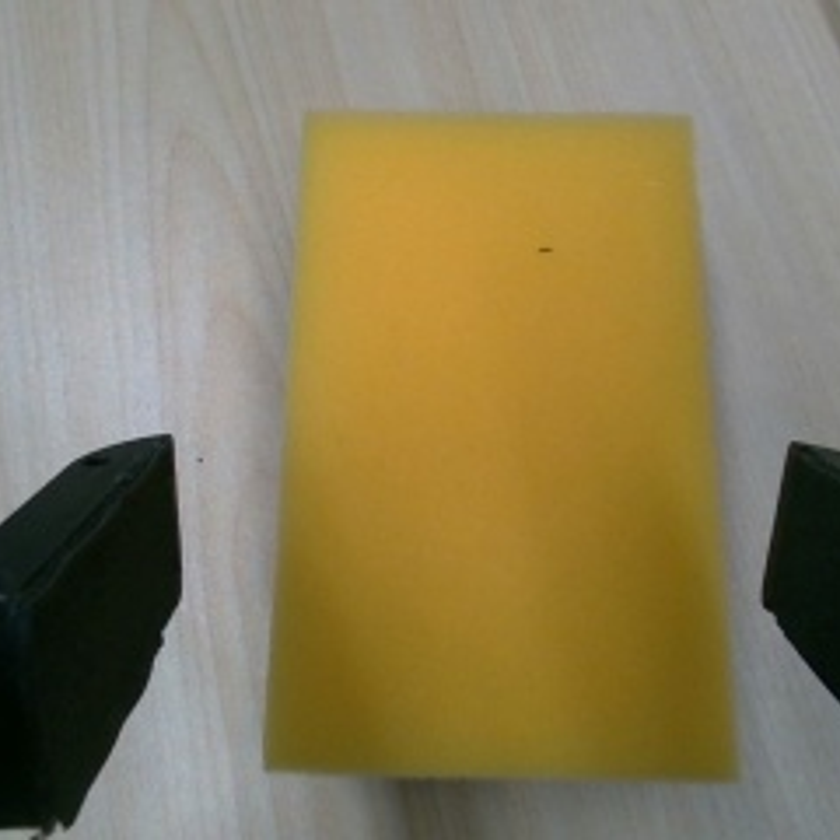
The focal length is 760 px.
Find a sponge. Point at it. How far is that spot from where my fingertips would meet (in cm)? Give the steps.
Where the fingertips would meet: at (457, 463), depth ≈ 11.2 cm
Sponge: at (498, 645), depth ≈ 11.4 cm
Ahead = object depth - fingertip depth = 11.4 - 11.2 = 0.2 cm
Right of the fingertips ≈ 0.6 cm
Down from the fingertips ≈ 2.7 cm
Total distance = √(ahead² + right² + down²) = √(0.2² + 0.6² + 2.7²) = 2.8 cm
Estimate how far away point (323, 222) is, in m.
0.131
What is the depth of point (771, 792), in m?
0.139
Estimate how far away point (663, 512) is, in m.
0.118
